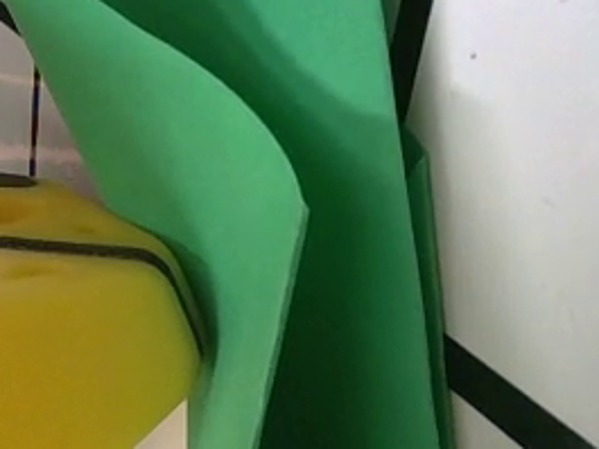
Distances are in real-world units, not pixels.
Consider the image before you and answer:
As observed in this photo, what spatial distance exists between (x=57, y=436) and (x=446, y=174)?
4.6 cm

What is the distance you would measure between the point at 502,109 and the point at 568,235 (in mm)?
11

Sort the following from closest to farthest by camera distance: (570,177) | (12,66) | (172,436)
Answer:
(570,177) → (172,436) → (12,66)

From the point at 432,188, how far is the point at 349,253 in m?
0.010

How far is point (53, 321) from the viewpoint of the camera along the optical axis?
0.286 ft

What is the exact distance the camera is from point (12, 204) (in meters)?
0.116

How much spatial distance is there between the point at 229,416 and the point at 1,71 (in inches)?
4.83

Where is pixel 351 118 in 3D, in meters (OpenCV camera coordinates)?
(0.004, -0.009, 0.080)

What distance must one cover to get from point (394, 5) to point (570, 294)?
0.098 feet

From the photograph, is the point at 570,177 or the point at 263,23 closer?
the point at 570,177

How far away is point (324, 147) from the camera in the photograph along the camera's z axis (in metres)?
0.084

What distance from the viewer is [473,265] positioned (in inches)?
2.89

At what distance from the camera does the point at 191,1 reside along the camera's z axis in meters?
0.099

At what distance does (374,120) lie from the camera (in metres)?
0.078

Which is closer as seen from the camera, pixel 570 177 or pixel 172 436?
pixel 570 177

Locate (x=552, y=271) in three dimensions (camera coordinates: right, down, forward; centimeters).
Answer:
(1.8, 0.4, 6.7)

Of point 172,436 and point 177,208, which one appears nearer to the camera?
point 177,208

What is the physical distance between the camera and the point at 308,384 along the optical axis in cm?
9.0

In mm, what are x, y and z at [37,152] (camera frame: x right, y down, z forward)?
(-50, -14, 168)

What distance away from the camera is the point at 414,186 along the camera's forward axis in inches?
3.05

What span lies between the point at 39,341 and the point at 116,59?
1.28 inches

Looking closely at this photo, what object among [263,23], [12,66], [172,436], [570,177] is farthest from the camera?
[12,66]

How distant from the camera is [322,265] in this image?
8.6 cm
